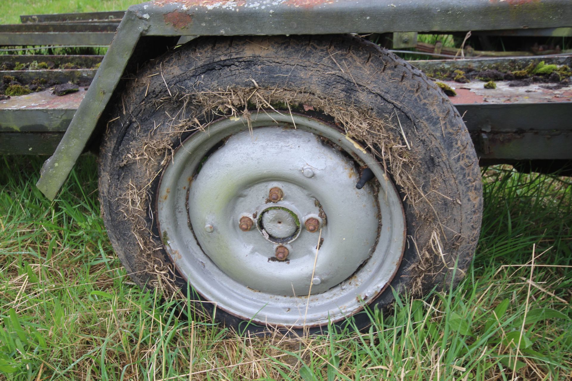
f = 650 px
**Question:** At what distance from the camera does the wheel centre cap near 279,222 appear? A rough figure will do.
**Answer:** 0.98 metres

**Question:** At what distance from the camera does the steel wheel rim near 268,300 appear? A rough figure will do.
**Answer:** 1.03 metres

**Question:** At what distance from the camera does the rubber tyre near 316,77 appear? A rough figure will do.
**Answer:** 0.87 metres

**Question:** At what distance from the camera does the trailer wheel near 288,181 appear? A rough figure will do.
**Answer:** 0.96 metres

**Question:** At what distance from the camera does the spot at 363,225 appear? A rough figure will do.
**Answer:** 0.95 metres

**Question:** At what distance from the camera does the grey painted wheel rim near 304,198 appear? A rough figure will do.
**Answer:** 0.97 metres

